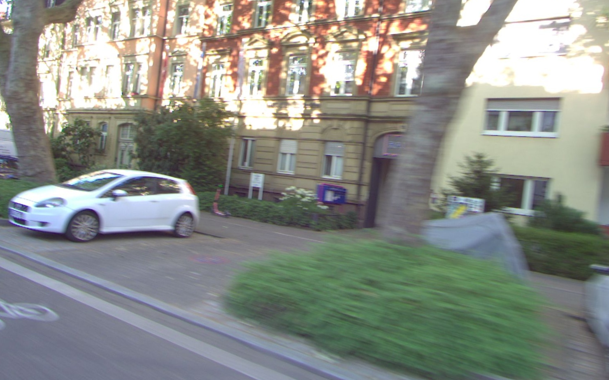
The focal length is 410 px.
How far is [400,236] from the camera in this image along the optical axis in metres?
5.64

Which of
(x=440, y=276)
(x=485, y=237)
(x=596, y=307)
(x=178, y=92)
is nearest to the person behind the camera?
(x=440, y=276)

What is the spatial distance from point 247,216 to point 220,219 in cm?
138

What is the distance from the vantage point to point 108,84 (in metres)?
26.9

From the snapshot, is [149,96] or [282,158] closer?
[282,158]

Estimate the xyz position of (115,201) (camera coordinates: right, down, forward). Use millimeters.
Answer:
(-3940, 224, 8428)

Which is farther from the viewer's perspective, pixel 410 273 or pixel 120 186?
pixel 120 186

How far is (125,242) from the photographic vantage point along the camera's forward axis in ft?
28.7

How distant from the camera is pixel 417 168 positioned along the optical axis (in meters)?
5.47

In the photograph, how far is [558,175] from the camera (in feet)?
45.7

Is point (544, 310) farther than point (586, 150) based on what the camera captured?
No

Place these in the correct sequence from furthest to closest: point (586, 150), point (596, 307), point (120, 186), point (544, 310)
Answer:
point (586, 150)
point (120, 186)
point (544, 310)
point (596, 307)

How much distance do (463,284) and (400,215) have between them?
1400 millimetres

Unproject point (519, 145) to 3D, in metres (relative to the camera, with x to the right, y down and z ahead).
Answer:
(7.70, -1.53, 14.60)

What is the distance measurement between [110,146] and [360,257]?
24686mm

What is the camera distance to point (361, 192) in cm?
1764

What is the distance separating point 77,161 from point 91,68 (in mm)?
6232

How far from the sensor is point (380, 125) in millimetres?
17323

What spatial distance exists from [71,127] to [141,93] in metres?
5.78

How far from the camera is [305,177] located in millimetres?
18759

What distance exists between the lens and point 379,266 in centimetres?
481

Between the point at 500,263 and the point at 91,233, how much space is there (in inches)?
303

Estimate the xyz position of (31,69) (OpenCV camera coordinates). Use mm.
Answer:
(-6761, -2885, 10074)
